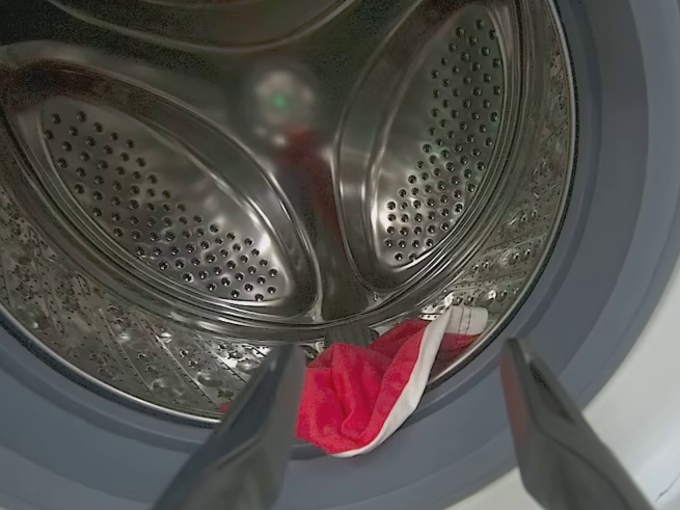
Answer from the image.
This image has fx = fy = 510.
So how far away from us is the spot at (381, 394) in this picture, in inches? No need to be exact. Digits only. 11
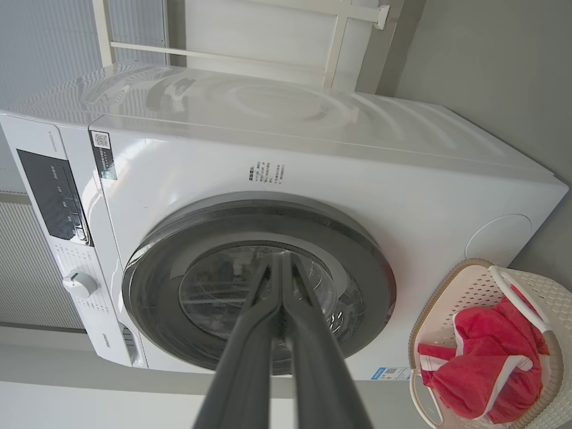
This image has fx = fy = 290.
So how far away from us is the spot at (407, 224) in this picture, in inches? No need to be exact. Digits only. 17
